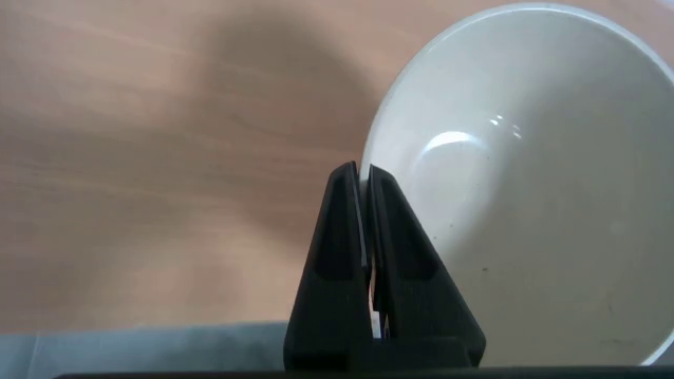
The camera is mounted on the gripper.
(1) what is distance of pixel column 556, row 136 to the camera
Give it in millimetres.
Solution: 173 millimetres.
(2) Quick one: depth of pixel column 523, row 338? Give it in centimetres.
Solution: 15.1 centimetres.
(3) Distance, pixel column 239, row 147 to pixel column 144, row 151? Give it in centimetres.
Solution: 4.7 centimetres.
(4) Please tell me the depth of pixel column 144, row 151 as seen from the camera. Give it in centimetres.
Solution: 16.8 centimetres.
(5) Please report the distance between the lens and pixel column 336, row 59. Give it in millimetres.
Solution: 256 millimetres.
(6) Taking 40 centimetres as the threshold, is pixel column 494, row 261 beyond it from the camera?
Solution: No.
